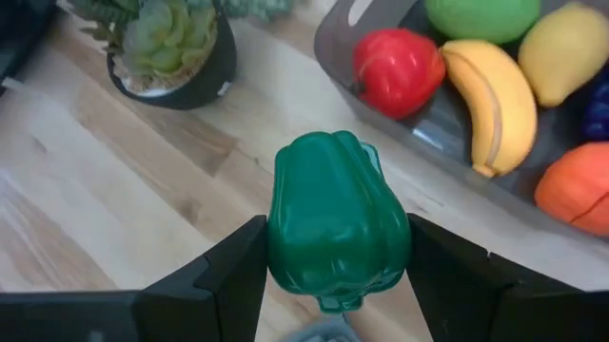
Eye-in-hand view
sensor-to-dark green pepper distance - 0.083 m
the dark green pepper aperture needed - 0.041 m
